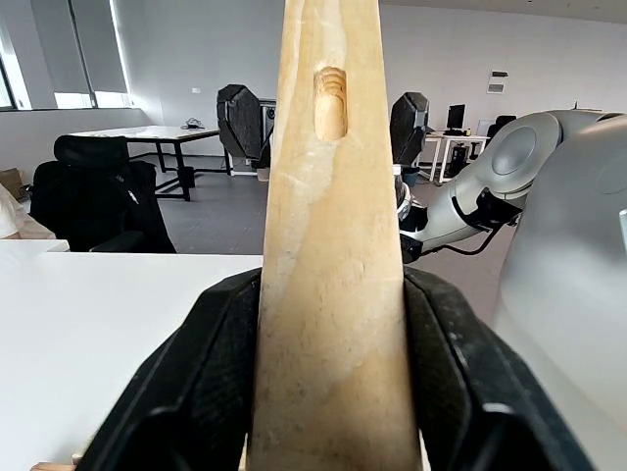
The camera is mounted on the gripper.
For this image, determine the depth of the point at <366, 277>. (in millimetres) Just the number.
78
Hey, which is nearer the camera, the point at <315, 268> or the point at <343, 37>?
point at <315, 268>
Which object lies further away from the lens, the point at <248, 382> or the point at <502, 154>?
point at <502, 154>
From the camera's point of view, which is nearer: the point at <365, 266> or the point at <334, 36>?
point at <365, 266>
Please compute the straight-line distance between the point at <315, 268> and the point at <343, 37>. (in millimetres) Just the number.
83
What distance is there between the point at <502, 154> and the point at <248, 382> (millimetres)? Just the number.
302
How much distance lies between the point at <365, 266> and the point at <334, 36>, point to point (millimetres)? Just the number.
83
